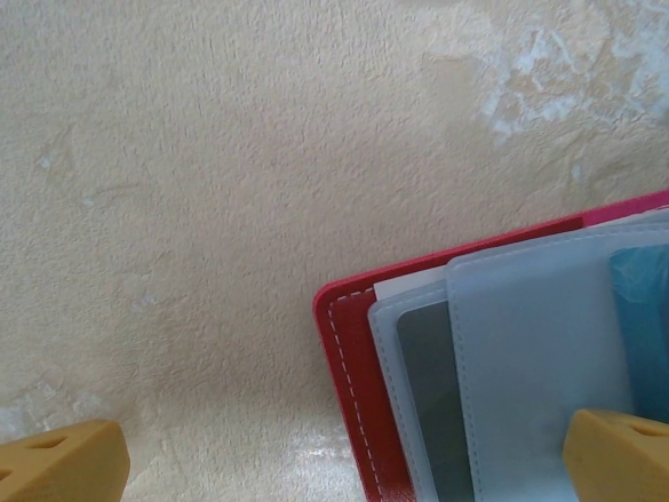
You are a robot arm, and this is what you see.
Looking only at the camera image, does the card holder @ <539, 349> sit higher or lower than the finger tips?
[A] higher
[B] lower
[A] higher

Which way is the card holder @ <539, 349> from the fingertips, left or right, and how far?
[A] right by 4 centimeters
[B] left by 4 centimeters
[A] right by 4 centimeters

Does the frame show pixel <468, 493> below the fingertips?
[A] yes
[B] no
[A] yes

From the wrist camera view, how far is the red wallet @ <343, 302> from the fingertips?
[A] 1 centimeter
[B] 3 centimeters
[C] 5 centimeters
[B] 3 centimeters

